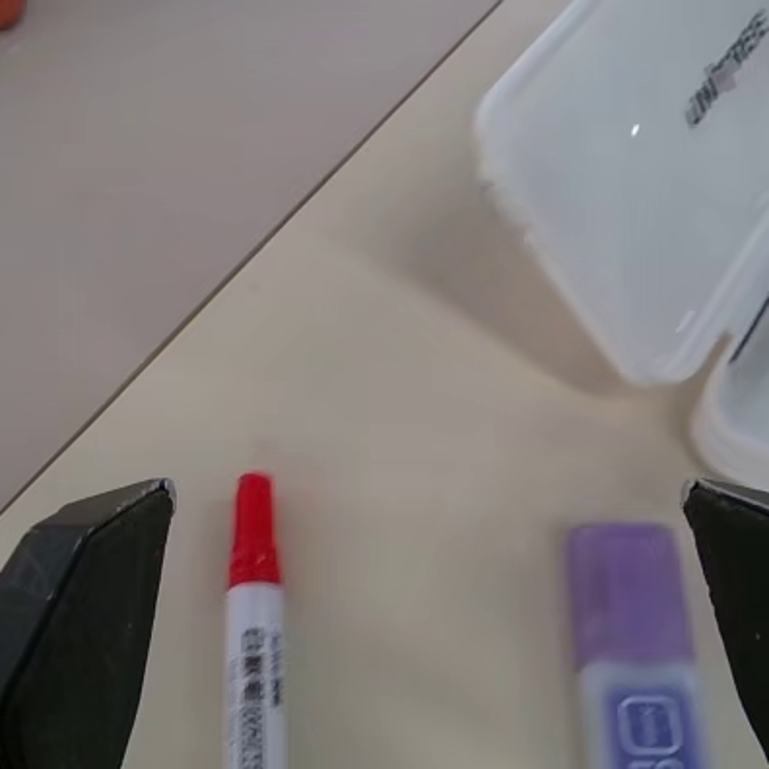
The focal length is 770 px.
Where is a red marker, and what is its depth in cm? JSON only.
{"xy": [253, 707], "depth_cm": 17.2}
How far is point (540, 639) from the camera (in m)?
0.184
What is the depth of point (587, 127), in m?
0.186
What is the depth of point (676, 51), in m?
0.203
